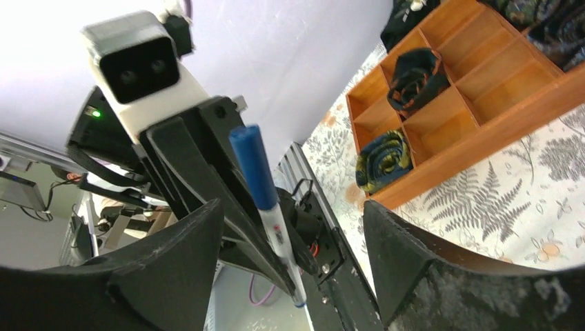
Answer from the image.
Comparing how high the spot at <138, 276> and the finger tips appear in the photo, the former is lower.
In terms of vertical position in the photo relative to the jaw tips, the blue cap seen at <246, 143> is further up.
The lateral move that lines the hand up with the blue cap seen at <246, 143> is 1.7 cm left.
